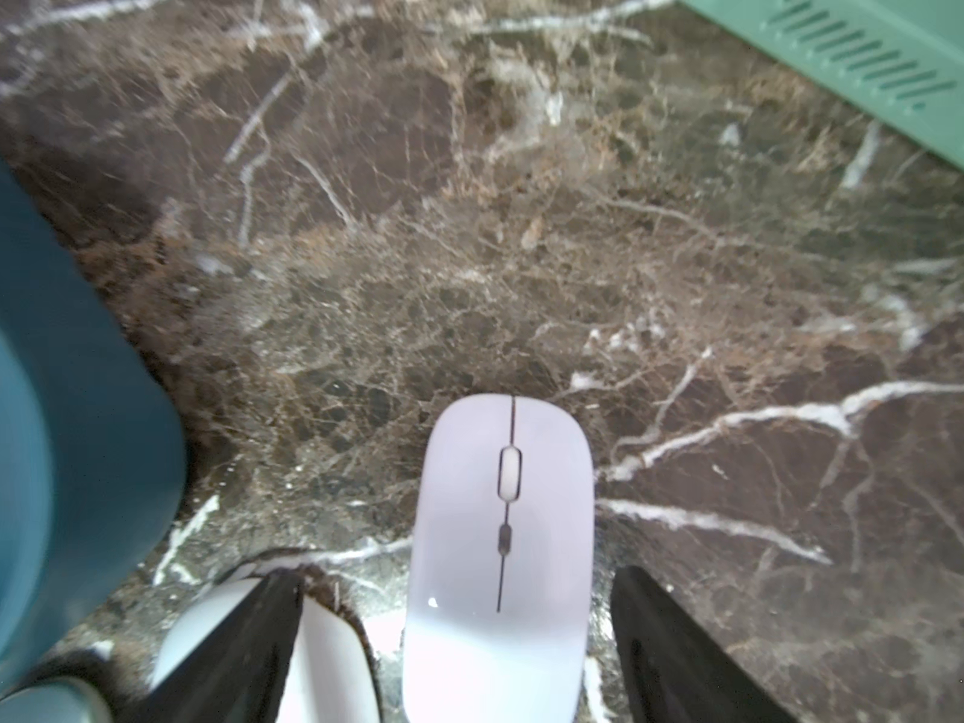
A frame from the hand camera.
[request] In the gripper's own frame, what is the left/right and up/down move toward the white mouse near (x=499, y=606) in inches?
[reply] right: 0.6 in and down: 1.2 in
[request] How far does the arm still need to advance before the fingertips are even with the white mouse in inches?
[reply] ~0.7 in
